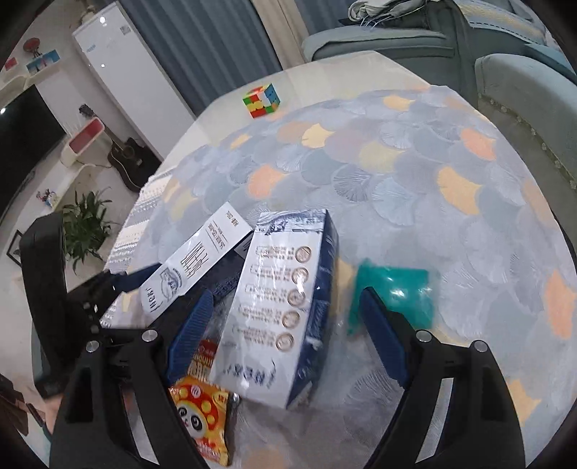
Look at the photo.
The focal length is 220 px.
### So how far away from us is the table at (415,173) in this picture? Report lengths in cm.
18.4 cm

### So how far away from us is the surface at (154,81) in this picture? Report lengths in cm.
123.4 cm

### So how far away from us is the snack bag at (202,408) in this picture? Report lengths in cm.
12.7 cm

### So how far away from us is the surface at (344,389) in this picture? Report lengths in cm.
11.2 cm

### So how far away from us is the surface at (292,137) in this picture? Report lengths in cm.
29.1 cm

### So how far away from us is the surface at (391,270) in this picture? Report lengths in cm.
13.3 cm

